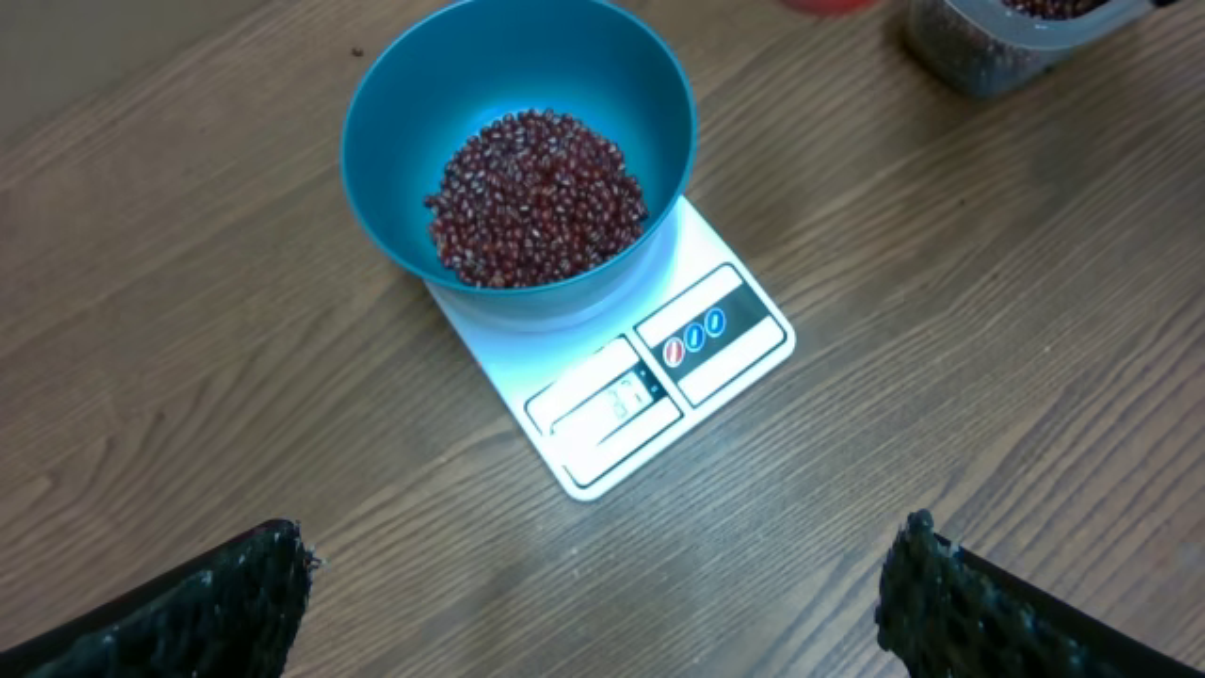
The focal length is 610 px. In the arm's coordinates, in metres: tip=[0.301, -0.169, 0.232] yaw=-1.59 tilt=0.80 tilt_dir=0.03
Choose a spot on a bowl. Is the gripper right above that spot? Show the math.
Bowl: at (499, 57)
Spot straight below the gripper: (624, 560)
Offset right in the image ≈ -0.066 m
Offset up in the image ≈ 0.261 m
Image right, in the arm's axes = (cos(yaw), sin(yaw)) = (cos(-1.59), sin(-1.59)) = (-0.019, -1.000)
Image up, in the arm's axes = (-sin(yaw), cos(yaw)) = (1.000, -0.019)
Move = offset right × image right + offset up × image up = -0.066 × (-0.019, -1.000) + 0.261 × (1.000, -0.019) = (0.262, 0.061) m
New position = tip + move = (0.301, -0.169) + (0.262, 0.061) = (0.563, -0.108) m
Distance to move = √(0.262² + 0.061²) = 0.269 m
Lined up (within 0.02 m)? 0.269 ≥ 0.02, so no
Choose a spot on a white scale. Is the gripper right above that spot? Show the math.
White scale: at (616, 370)
Spot straight below the gripper: (624, 560)
Offset right in the image ≈ -0.004 m
Offset up in the image ≈ 0.097 m
Image right, in the arm's axes = (cos(yaw), sin(yaw)) = (cos(-1.59), sin(-1.59)) = (-0.019, -1.000)
Image up, in the arm's axes = (-sin(yaw), cos(yaw)) = (1.000, -0.019)
Move = offset right × image right + offset up × image up = -0.004 × (-0.019, -1.000) + 0.097 × (1.000, -0.019) = (0.097, 0.002) m
New position = tip + move = (0.301, -0.169) + (0.097, 0.002) = (0.398, -0.167) m
Distance to move = √(0.097² + 0.002²) = 0.097 m
Lined up (within 0.02 m)? 0.097 ≥ 0.02, so no
